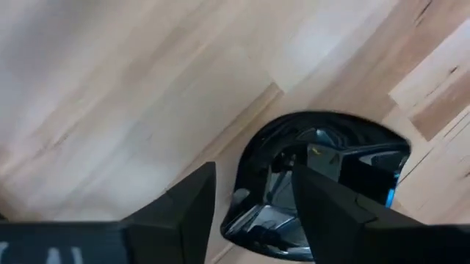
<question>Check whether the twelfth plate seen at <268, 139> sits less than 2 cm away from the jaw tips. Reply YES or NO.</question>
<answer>NO</answer>
